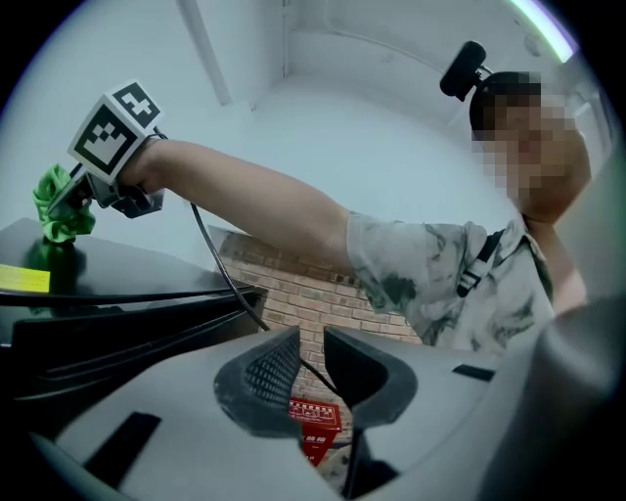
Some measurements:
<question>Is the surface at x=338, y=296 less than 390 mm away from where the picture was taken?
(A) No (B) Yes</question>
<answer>(A) No</answer>
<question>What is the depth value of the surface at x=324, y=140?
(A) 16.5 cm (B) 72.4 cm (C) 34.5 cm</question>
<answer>(B) 72.4 cm</answer>
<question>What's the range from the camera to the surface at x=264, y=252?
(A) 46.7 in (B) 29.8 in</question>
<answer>(B) 29.8 in</answer>
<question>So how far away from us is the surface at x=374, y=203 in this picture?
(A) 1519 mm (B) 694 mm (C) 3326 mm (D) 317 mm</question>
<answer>(B) 694 mm</answer>
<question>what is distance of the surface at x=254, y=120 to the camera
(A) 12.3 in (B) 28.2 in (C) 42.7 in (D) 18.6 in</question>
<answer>(B) 28.2 in</answer>
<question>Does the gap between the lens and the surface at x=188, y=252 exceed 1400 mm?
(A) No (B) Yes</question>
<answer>(A) No</answer>
